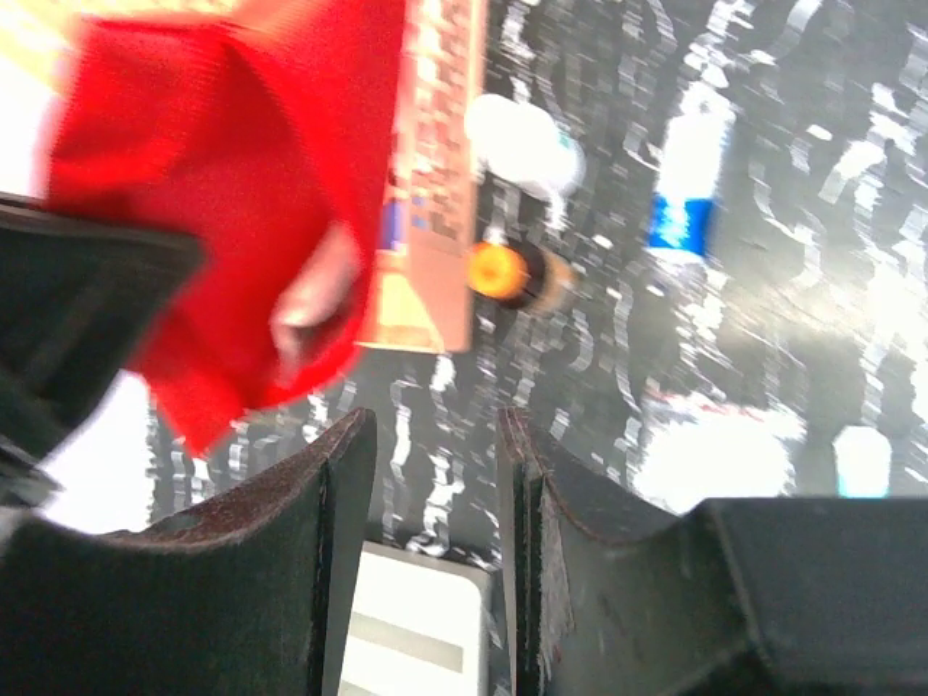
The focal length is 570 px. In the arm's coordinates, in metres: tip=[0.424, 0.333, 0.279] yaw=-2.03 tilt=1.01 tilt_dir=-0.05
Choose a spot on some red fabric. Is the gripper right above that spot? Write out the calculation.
Red fabric: at (234, 131)
Where the gripper would land: (651, 384)
Gap right in the image ≈ -0.060 m
Gap up in the image ≈ 0.082 m
Image right, in the arm's axes = (cos(yaw), sin(yaw)) = (cos(-2.03), sin(-2.03)) = (-0.443, -0.896)
Image up, in the arm's axes = (-sin(yaw), cos(yaw)) = (0.896, -0.443)
Move = gap right × image right + gap up × image up = -0.060 × (-0.443, -0.896) + 0.082 × (0.896, -0.443) = (0.100, 0.017) m
Target = tip + move = (0.424, 0.333) + (0.100, 0.017) = (0.524, 0.350) m
Distance to move = √(0.100² + 0.017²) = 0.101 m
Lined up (within 0.02 m)? 0.101 ≥ 0.02, so no
